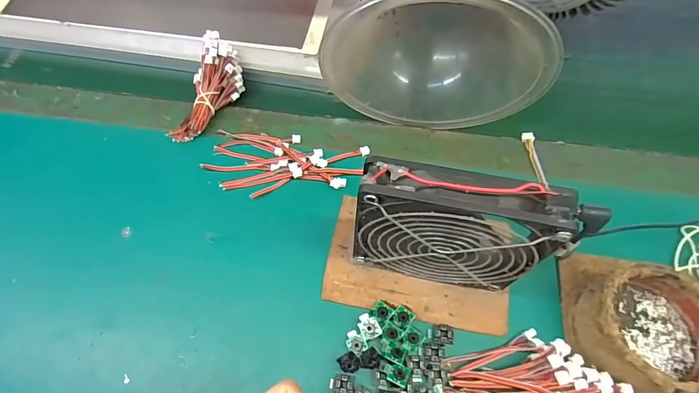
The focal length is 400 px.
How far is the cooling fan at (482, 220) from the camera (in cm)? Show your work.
Opposite edges: (359, 183), (607, 223)
Real span: about 17.2 cm
Span in the image = sqrt((607 - 359)^2 + (223 - 183)^2) = 251 px
Depth = focal length * real span / span in the image = 400 * 17.2 / 251 = 27.4 cm
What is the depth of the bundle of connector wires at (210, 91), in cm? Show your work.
Opposite edges: (217, 31), (178, 142)
Real span: about 12.1 cm
Span in the image = sqrt((217 - 178)^2 + (142 - 31)^2) = 118 px
Depth = focal length * real span / span in the image = 400 * 12.1 / 118 = 41.0 cm
